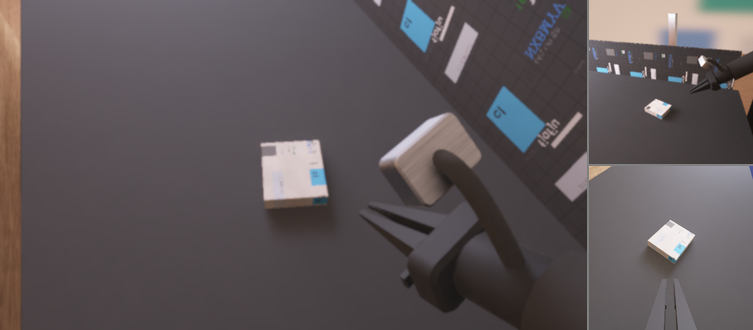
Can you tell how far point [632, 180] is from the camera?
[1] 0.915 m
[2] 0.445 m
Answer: [2]
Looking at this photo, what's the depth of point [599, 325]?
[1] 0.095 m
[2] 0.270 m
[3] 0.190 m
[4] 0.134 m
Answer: [3]
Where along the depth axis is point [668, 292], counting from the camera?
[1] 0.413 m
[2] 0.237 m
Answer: [2]
